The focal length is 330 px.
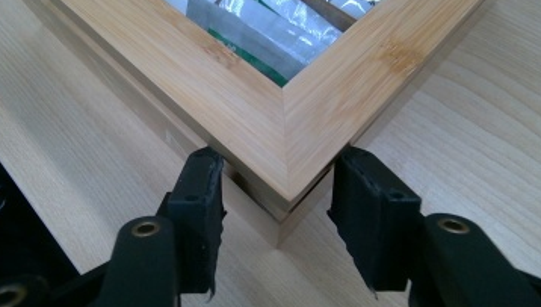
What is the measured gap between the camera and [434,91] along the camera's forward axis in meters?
0.208

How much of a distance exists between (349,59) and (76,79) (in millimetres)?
190

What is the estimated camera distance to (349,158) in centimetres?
8.8

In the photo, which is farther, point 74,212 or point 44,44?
point 44,44

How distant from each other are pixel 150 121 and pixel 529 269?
0.676 ft

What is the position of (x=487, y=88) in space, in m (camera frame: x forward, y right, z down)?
(0.209, 0.133, -0.040)

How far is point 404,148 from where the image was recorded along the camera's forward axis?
193 mm

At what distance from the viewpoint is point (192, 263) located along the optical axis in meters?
0.073

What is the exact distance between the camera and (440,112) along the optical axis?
202mm

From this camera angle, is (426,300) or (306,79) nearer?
(426,300)

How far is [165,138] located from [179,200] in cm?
11.4

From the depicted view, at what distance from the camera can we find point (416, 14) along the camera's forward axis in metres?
0.104

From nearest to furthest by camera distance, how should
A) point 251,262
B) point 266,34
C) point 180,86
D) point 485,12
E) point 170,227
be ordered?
1. point 170,227
2. point 180,86
3. point 266,34
4. point 251,262
5. point 485,12

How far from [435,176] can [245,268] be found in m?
0.116

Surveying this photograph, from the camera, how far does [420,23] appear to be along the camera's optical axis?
102mm

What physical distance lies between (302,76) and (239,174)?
3.3 centimetres

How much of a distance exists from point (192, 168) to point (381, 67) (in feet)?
0.198

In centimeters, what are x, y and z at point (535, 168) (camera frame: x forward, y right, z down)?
(19.0, 14.6, 0.8)

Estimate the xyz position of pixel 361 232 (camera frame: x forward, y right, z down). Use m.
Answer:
(0.082, 0.022, 0.019)

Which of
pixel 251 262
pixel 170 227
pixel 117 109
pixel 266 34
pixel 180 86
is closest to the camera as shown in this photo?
pixel 170 227

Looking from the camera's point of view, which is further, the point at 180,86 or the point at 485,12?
the point at 485,12

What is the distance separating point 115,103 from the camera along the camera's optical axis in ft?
0.660

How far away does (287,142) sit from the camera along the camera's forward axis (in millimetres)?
85
